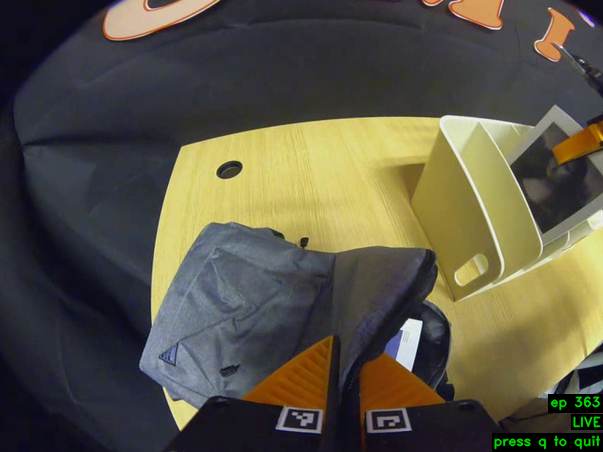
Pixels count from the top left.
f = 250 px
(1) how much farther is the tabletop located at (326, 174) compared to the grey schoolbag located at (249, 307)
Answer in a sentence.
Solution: From the camera, the tabletop located at (326, 174) is more distant than the grey schoolbag located at (249, 307) by 16.5 cm.
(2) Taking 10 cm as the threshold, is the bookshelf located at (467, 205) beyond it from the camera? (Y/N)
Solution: Y.
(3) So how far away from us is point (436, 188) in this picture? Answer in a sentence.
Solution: Seen from the camera, point (436, 188) lies at a depth of 32.8 cm.
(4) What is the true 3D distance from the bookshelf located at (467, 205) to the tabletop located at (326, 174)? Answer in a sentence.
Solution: The distance from the bookshelf located at (467, 205) to the tabletop located at (326, 174) is 27.9 cm.
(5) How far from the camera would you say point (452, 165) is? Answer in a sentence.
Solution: The depth of point (452, 165) is 27.4 cm.
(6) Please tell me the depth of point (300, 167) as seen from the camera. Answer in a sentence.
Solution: From the viewpoint of this photo, point (300, 167) is 49.4 cm away.
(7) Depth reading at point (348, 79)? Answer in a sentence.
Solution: The z-distance from the camera to point (348, 79) is 44.7 cm.
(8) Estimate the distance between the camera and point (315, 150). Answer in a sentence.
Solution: The picture puts point (315, 150) at a depth of 51.8 cm.
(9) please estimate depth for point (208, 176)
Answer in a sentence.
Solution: In this image, the depth of point (208, 176) is roughly 51.1 cm.
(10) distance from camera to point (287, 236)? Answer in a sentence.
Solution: Point (287, 236) lies at roughly 40.3 cm from the camera.
